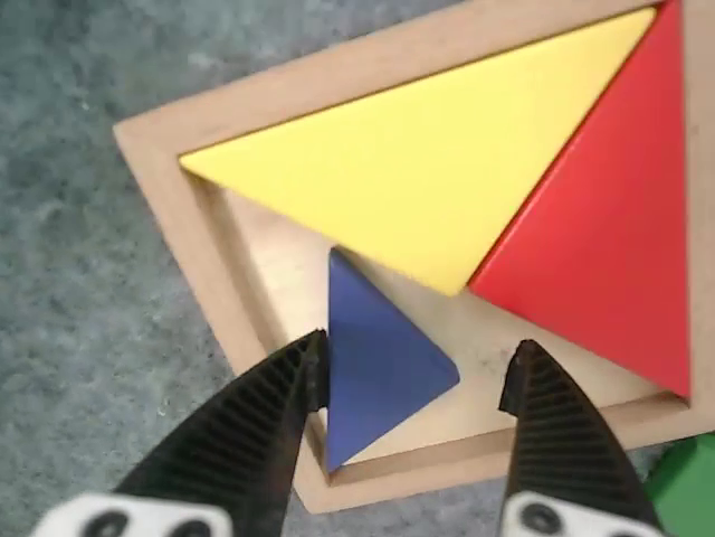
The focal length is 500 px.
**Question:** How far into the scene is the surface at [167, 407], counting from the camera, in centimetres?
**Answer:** ~14.7 cm

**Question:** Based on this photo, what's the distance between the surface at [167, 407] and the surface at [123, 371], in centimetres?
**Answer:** ~1.6 cm

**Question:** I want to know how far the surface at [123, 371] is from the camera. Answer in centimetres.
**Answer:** ~14.2 cm

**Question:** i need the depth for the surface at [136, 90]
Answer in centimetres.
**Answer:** ~11.0 cm

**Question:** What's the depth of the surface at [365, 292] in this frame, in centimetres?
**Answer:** ~12.1 cm

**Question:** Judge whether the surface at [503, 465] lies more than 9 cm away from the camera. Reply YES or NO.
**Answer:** YES

